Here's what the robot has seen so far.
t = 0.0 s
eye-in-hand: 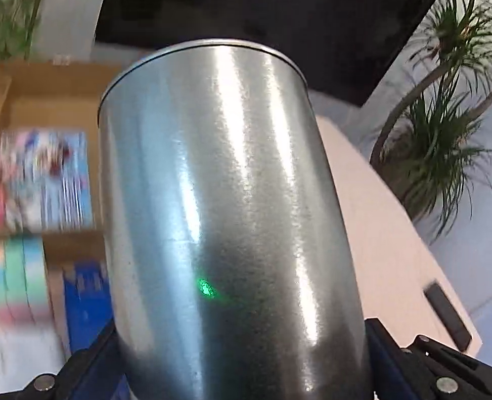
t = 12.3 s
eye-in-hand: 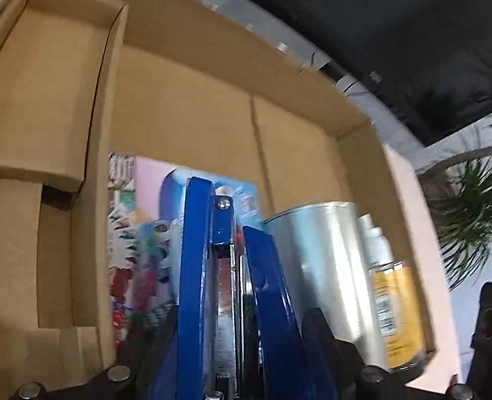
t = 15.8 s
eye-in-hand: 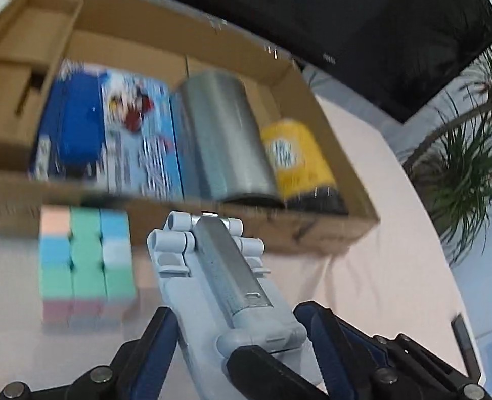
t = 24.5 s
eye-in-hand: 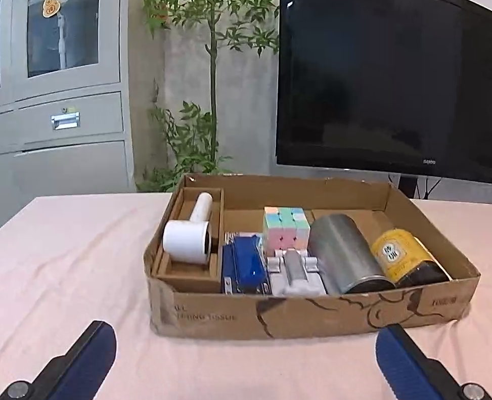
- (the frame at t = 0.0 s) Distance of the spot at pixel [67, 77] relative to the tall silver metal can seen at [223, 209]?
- 0.514 metres
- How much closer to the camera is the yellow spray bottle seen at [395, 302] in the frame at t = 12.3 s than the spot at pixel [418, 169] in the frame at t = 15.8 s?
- 1.144 metres
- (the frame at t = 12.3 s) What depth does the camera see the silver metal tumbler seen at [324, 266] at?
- 0.206 metres
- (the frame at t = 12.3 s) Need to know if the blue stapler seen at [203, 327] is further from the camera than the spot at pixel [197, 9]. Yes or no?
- No
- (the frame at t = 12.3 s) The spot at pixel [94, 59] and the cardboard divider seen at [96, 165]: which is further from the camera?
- The spot at pixel [94, 59]
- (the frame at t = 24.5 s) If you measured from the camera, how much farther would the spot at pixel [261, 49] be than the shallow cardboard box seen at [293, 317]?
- 0.794 metres
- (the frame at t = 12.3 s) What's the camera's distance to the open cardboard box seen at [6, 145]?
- 0.119 metres
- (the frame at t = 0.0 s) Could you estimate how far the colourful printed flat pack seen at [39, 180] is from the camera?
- 0.300 metres
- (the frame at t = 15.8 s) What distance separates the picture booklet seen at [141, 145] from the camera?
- 0.270 metres
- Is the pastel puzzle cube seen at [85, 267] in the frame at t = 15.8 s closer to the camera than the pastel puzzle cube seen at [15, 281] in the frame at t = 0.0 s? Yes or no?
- Yes
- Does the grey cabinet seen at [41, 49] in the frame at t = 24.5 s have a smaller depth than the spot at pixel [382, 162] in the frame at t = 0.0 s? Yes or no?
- Yes
